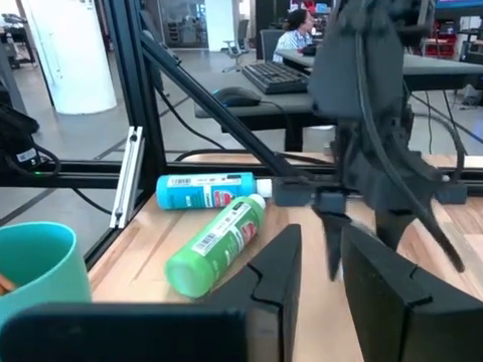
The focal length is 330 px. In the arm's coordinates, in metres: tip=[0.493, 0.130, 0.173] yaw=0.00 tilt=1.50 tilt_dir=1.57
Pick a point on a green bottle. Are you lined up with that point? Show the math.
Green bottle: pixel (197, 264)
Spot straight below the gripper: below the picture
Offset right in the picture: about -0.101 m
Offset up in the picture: about 0.159 m
Picture right, in the arm's axes = (cos(yaw), sin(yaw)) = (cos(0.00), sin(0.00)) = (1.000, 0.000)
Picture up, in the arm's axes = (-sin(yaw), cos(yaw)) = (0.000, 1.000)
Move = offset right * picture right + offset up * picture up = -0.101 * (1.000, 0.000) + 0.159 * (0.000, 1.000) = (-0.101, 0.159) m
Goal = tip + move = (0.493, 0.130) + (-0.101, 0.159) = (0.392, 0.289) m
Length of the move = sqrt((-0.101)^2 + 0.159^2) = 0.188 m
Lined up (within 0.02 m)? 0.188 >= 0.02, so no
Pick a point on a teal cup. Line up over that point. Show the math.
Teal cup: pixel (30, 250)
Spot straight below the gripper: below the picture
Offset right in the picture: about -0.186 m
Offset up in the picture: about 0.088 m
Picture right, in the arm's axes = (cos(yaw), sin(yaw)) = (cos(0.00), sin(0.00)) = (1.000, 0.000)
Picture up, in the arm's axes = (-sin(yaw), cos(yaw)) = (0.000, 1.000)
Move = offset right * picture right + offset up * picture up = -0.186 * (1.000, 0.000) + 0.088 * (0.000, 1.000) = (-0.186, 0.088) m
Goal = tip + move = (0.493, 0.130) + (-0.186, 0.088) = (0.307, 0.218) m
Length of the move = sqrt((-0.186)^2 + 0.088^2) = 0.206 m
Lined up already (within 0.02 m)? 0.206 >= 0.02, so no
